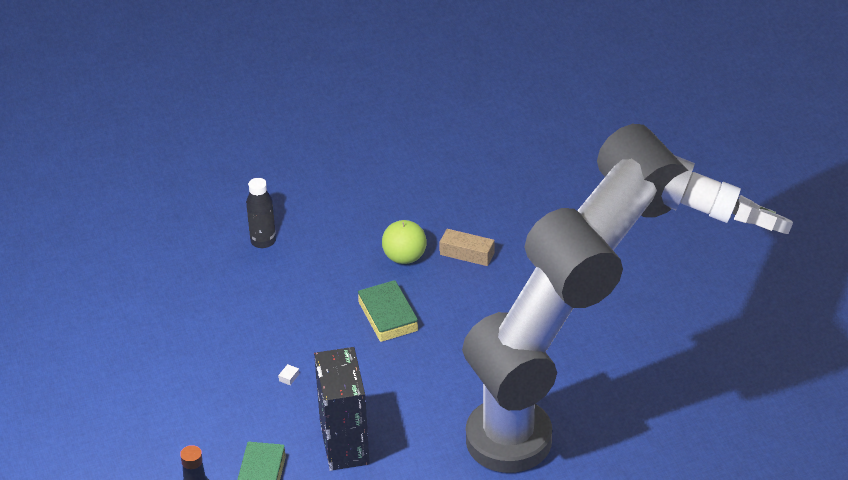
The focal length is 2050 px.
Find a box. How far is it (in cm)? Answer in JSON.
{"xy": [467, 247], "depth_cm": 349.8}
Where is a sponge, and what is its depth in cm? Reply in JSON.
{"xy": [388, 310], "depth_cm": 339.4}
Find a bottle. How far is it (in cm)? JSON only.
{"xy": [260, 214], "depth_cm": 350.3}
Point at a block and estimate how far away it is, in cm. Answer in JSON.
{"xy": [288, 374], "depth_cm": 331.1}
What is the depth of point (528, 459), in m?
3.147
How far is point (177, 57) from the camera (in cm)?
396.5
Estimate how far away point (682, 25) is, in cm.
400.3
